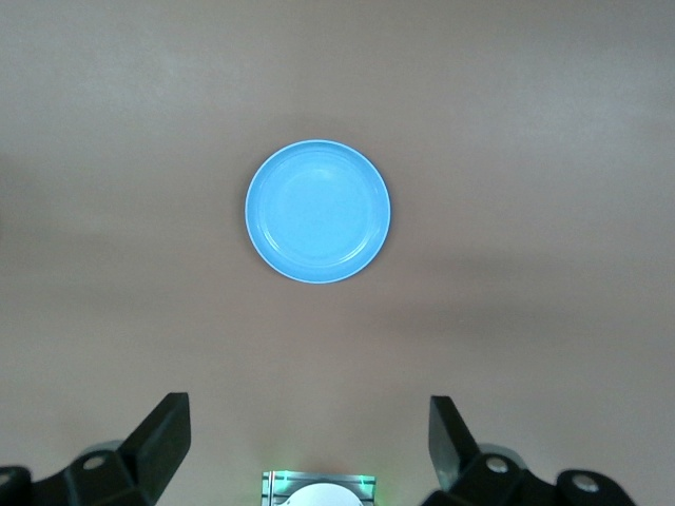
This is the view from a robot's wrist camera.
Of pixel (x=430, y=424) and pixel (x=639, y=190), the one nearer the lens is pixel (x=430, y=424).
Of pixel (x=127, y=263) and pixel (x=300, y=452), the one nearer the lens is pixel (x=127, y=263).
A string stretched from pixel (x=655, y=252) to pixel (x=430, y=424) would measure 652 mm.
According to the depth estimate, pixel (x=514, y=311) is 630 mm from the camera.
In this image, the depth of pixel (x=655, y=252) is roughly 614 mm.
